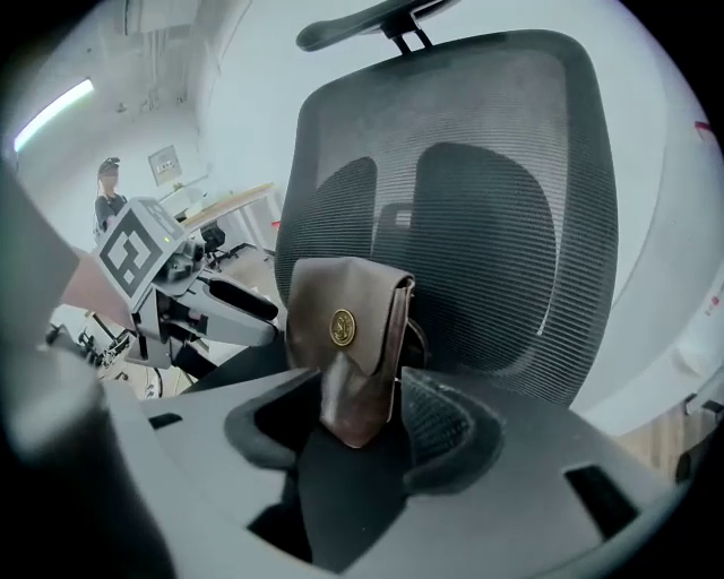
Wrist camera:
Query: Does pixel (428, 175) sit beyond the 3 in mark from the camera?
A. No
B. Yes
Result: B. Yes
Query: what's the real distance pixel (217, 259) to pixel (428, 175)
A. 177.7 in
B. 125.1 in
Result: B. 125.1 in
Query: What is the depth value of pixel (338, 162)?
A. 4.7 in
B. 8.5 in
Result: B. 8.5 in
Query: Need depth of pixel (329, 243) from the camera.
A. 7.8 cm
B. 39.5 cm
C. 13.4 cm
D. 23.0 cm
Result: D. 23.0 cm
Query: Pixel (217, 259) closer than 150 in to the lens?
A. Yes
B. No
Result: A. Yes
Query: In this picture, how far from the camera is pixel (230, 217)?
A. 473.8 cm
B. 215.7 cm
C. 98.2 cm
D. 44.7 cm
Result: B. 215.7 cm
